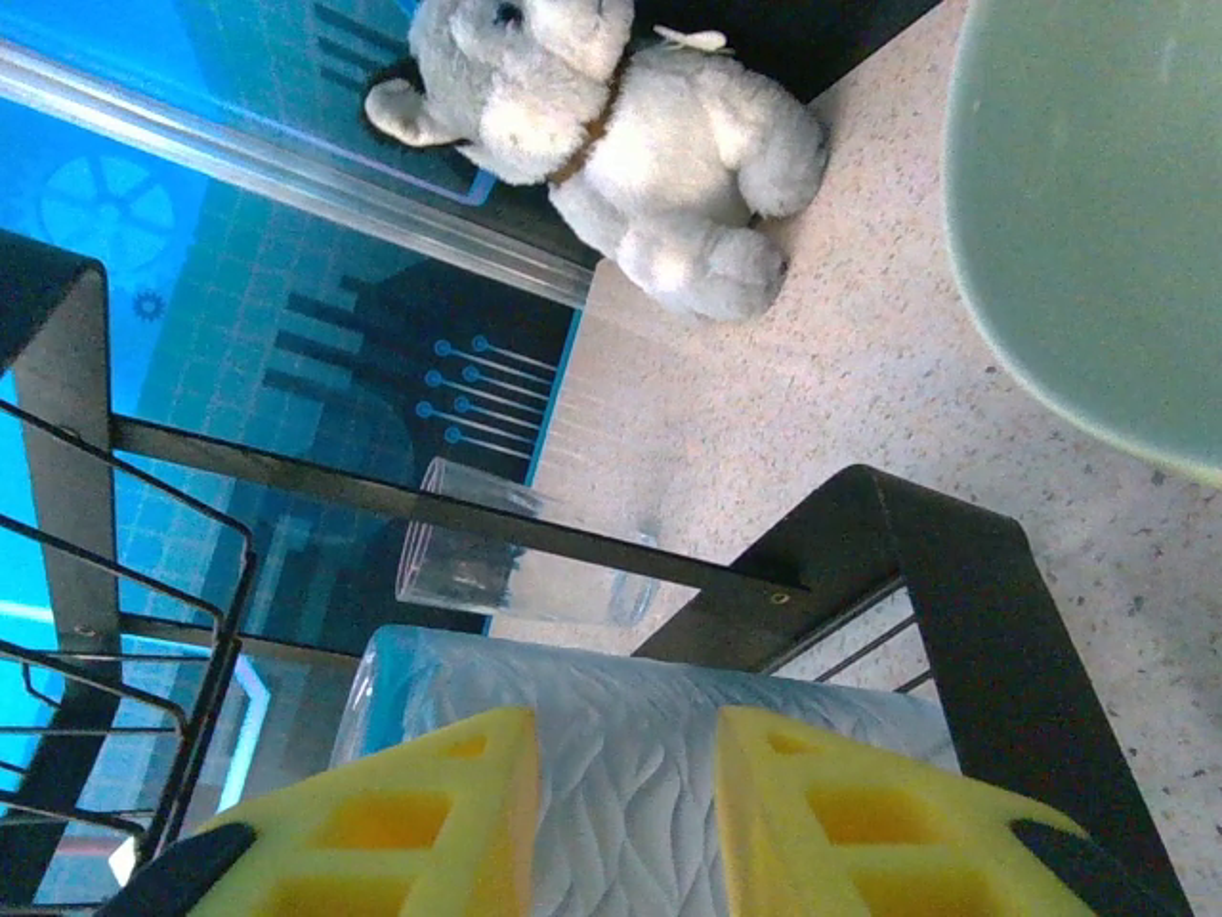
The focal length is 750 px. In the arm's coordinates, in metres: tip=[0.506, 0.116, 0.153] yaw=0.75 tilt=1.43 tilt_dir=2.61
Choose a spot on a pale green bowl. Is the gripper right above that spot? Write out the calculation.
Pale green bowl: at (1083, 128)
Where the gripper would land: right of the picture
Error right in the picture ~ 0.072 m (measured parallel to the ground, though from here the point appears left of the landing spot)
Error up in the picture ~ 0.097 m
Picture right, in the arm's axes = (cos(yaw), sin(yaw)) = (cos(0.75), sin(0.75)) = (0.732, 0.682)
Picture up, in the arm's axes = (-sin(yaw), cos(yaw)) = (-0.682, 0.732)
Move = error right * picture right + error up * picture up = 0.072 * (0.732, 0.682) + 0.097 * (-0.682, 0.732) = (-0.013, 0.120) m
Target = tip + move = (0.506, 0.116) + (-0.013, 0.120) = (0.493, 0.236) m
Distance to move = sqrt((-0.013)**2 + 0.120**2) = 0.121 m
Lined up (within 0.02 m)? 0.121 >= 0.02, so no
